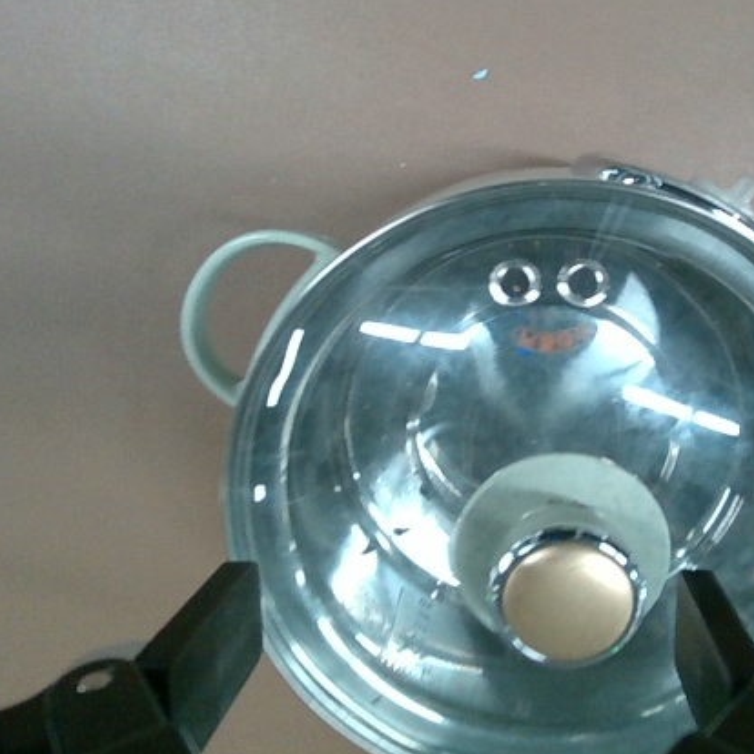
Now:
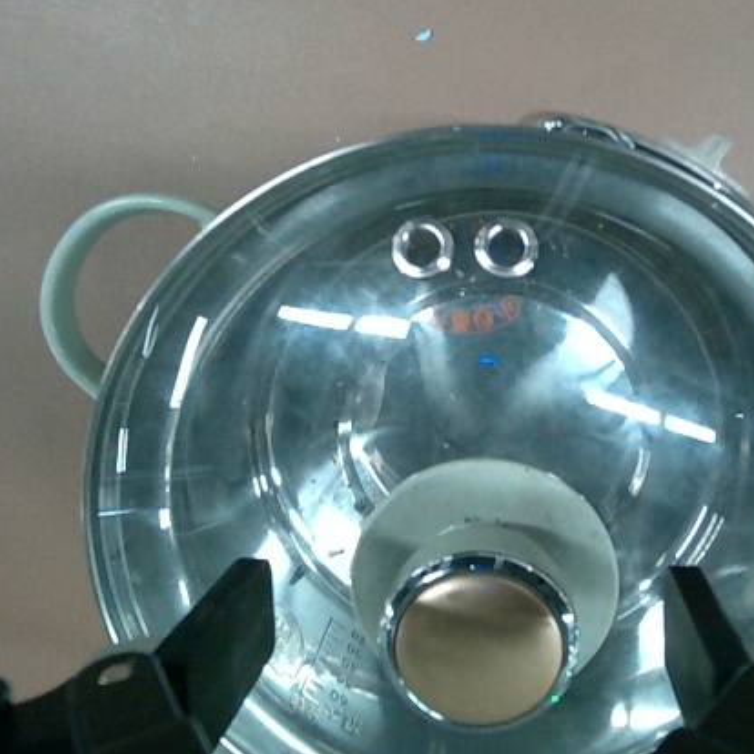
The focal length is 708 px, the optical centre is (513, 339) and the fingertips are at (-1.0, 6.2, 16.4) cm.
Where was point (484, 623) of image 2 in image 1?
[572, 581]
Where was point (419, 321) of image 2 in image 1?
[481, 335]
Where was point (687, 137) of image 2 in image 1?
[717, 172]
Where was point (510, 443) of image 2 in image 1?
[573, 438]
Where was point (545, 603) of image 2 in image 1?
[617, 565]
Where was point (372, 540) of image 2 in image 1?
[473, 518]
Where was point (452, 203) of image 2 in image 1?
[528, 238]
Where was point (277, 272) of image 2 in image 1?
[382, 296]
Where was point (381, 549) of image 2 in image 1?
[480, 525]
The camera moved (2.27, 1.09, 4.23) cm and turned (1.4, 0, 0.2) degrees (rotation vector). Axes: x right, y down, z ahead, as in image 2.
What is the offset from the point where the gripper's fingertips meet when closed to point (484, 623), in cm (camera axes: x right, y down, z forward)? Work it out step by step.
Match in image 1: (572, 581)
Lens distortion: small
Without the rotation = (572, 581) rotated by (-1.4, 0, -0.2) degrees = (573, 600)
Disparity in x = 573 − 484 = 89 px
Pixels from centre = 573 − 513 = 60 px
Depth = (focal length × move right − pixels from centre × move ahead) ÷ disparity = (708 × 2.27 − 60 × 4.23) ÷ 89 = (1607.16 − 253.8) ÷ 89 = 1353.36 ÷ 89 = 15.2 cm
Right of the camera = (x − centre x) × depth ÷ focal length = (484 − 513) × 15.2 ÷ 708 = -0.6 cm
Down from the camera = (y − centre y) × depth ÷ focal length = (623 − 339) × 15.2 ÷ 708 = 6.1 cm
Offset = (right, down, depth) − fingertips = (-0.6, 6.1, 15.2) − (-1.0, 6.2, 16.4) = (0.4, -0.1, -1.2) cm
Is that point where the fingertips would close? yes
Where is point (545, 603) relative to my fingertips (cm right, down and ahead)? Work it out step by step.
Match in image 1: (617, 565)
Lens distortion: small
Without the rotation = (617, 565) rotated by (-1.4, 0, -0.2) degrees = (619, 584)
Disparity in x = 619 − 545 = 74 px
Pixels from centre = 619 − 513 = 106 px
Depth = (focal length × move right − pixels from centre × move ahead) ÷ disparity = (708 × 2.27 − 106 × 4.23) ÷ 74 = (1607.16 − 448.38) ÷ 74 = 1158.78 ÷ 74 = 15.7 cm
Right of the camera = (x − centre x) × depth ÷ focal length = (545 − 513) × 15.7 ÷ 708 = 0.7 cm
Down from the camera = (y − centre y) × depth ÷ focal length = (603 − 339) × 15.7 ÷ 708 = 5.9 cm
Offset = (right, down, depth) − fingertips = (0.7, 5.9, 15.7) − (-1.0, 6.2, 16.4) = (1.7, -0.3, -0.7) cm
Is that point where the fingertips would close? yes
